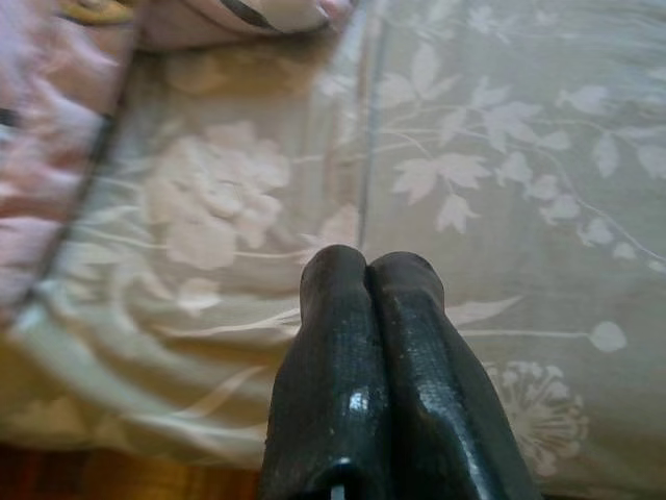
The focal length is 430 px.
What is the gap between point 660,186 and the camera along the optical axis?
0.322 m

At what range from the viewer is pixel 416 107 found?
1.120ft

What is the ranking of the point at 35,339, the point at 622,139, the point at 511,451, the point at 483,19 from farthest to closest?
the point at 483,19
the point at 622,139
the point at 35,339
the point at 511,451

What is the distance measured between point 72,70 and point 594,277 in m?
0.389

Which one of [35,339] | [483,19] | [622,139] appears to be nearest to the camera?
[35,339]

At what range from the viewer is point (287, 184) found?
31.2 cm

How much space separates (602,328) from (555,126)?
164 mm

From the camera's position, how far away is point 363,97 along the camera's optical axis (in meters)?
0.342

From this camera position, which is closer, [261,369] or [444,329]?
[444,329]

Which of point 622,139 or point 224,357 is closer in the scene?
point 224,357

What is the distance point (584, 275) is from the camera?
29.8cm

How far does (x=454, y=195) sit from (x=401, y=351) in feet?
0.895

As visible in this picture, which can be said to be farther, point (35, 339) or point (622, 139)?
point (622, 139)

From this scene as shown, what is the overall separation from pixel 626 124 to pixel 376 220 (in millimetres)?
229

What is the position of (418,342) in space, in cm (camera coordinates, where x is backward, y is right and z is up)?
(-6.2, 1.3, -1.4)

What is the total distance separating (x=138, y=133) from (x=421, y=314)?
0.319 m

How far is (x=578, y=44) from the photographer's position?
37.0 cm

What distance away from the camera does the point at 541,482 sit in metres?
0.287

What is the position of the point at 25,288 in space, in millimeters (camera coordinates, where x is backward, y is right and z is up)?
(-266, -195, -24)

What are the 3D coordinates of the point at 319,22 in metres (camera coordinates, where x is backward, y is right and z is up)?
(-0.330, -0.010, 0.181)

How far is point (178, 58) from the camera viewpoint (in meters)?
0.345

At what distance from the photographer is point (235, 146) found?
322 mm

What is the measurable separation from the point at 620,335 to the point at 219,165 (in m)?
0.310
